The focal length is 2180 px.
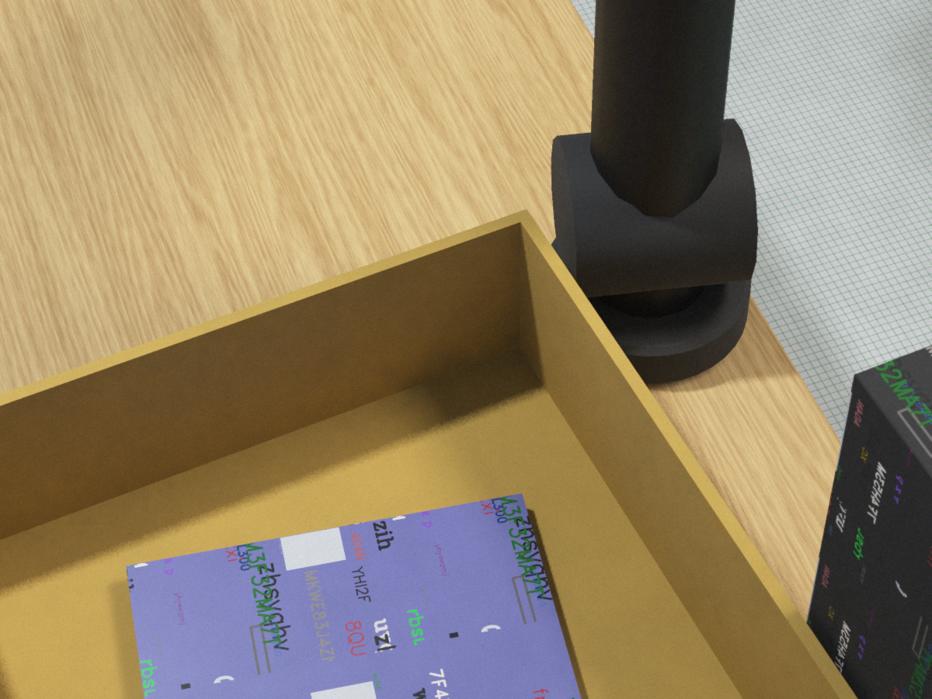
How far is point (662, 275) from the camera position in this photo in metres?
1.320

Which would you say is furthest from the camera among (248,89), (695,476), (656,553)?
(248,89)

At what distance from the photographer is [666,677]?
1.237 m

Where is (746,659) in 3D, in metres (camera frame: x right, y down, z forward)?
(0.154, 0.170, 1.199)

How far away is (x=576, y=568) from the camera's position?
1.285 m

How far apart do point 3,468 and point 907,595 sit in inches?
21.04

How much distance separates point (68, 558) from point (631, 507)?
33.5cm

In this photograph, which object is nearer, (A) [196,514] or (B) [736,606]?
(B) [736,606]

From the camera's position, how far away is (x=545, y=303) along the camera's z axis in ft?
4.310

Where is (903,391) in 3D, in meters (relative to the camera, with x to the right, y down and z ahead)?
(0.196, 0.019, 0.978)

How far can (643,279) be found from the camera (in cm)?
132.2

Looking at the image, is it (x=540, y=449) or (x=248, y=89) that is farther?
(x=248, y=89)

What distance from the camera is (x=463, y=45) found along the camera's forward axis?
1583 millimetres

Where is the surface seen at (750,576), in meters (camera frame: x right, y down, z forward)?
(0.150, 0.120, 1.150)

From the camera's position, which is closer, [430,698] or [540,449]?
[430,698]

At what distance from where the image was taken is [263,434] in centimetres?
134.3

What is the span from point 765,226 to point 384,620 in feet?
3.740

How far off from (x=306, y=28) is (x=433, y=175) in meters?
0.179

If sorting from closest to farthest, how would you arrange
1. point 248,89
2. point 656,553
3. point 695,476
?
point 695,476
point 656,553
point 248,89

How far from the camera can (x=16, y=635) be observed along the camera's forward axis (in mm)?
1260

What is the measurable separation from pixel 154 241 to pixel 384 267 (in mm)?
243

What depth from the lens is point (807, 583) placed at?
1280 mm

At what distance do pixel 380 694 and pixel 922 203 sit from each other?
1263mm
